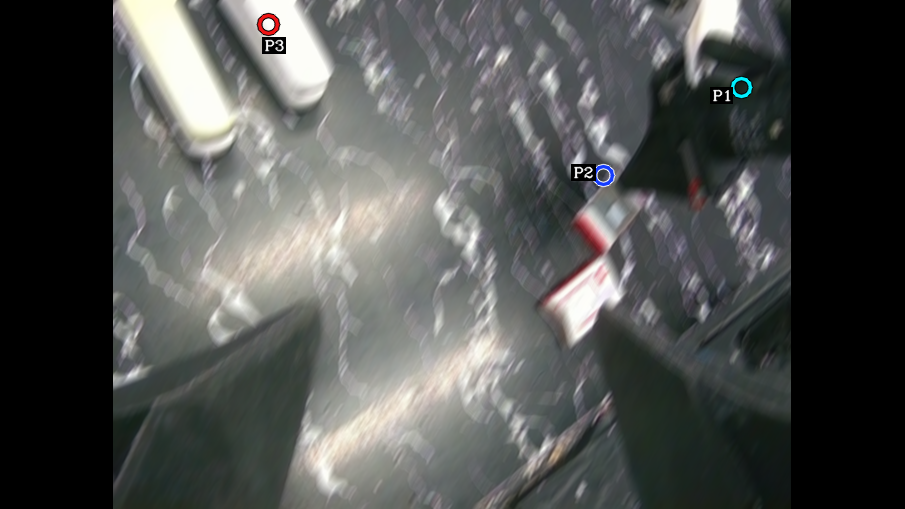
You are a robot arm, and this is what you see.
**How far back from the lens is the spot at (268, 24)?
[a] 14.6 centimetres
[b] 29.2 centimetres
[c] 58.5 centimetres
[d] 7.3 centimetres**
b

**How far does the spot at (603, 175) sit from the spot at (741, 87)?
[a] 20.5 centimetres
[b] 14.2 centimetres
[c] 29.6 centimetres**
b

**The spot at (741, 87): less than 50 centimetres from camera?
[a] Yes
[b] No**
a

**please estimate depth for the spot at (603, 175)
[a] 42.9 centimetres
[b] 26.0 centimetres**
a

